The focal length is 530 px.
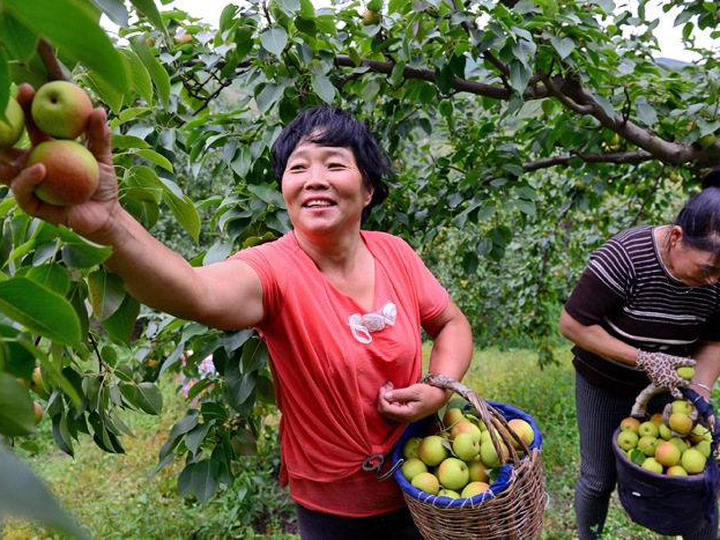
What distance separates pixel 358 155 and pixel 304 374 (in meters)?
0.59

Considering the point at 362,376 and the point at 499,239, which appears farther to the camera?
the point at 499,239

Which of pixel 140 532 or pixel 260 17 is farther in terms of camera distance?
pixel 140 532

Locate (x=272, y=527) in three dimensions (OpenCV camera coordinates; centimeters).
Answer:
(-51, 150, 308)

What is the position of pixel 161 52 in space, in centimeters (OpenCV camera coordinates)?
(-69, -75, 183)

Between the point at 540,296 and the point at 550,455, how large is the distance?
3.81 feet

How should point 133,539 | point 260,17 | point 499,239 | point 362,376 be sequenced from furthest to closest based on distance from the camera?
point 133,539 > point 499,239 > point 260,17 > point 362,376

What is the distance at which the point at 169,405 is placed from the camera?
508 centimetres

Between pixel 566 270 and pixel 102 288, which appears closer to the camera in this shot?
pixel 102 288

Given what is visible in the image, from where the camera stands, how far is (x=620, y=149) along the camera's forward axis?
2.87 metres

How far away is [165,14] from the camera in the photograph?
5.55 ft

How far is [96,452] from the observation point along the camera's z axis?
13.9ft

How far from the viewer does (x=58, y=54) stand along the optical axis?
71 centimetres

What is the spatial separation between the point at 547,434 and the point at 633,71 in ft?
9.01

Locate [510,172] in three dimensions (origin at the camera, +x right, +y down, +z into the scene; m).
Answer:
(0.67, -0.43, 2.36)

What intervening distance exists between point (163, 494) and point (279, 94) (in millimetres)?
2828

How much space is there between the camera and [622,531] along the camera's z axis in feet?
8.96

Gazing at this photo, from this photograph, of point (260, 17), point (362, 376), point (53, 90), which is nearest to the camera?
point (53, 90)

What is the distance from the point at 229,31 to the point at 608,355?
5.54ft

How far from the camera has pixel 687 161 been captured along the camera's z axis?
2349 millimetres

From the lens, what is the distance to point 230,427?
1.77 metres

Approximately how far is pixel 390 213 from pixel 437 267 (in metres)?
4.96

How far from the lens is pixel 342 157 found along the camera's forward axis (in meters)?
1.36
